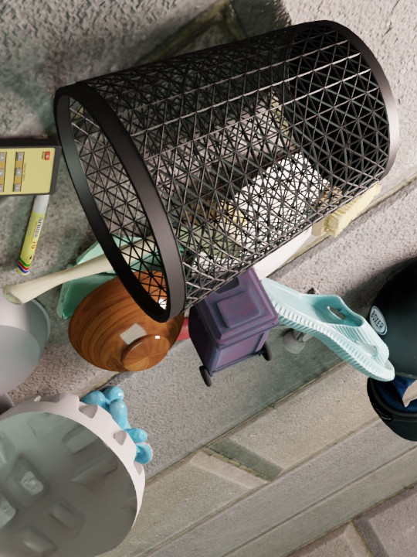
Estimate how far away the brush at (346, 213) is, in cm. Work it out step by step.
Edges: (312, 234), (381, 186)
True size across the view ≈ 10.5 cm
Size in pixels = √((381 - 312)² + (234 - 186)²) = 84 px
Focal length ≈ 710 px
Distance = focal length · true size / size in pixels = 710 · 10.5 / 84 = 88.8 cm
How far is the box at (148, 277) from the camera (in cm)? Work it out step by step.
Edges: (58, 297), (166, 283)
True size across the view ≈ 13.2 cm
Size in pixels = √((166 - 58)² + (297 - 283)²) = 109 px
Distance = focal length · true size / size in pixels = 710 · 13.2 / 109 = 86.0 cm
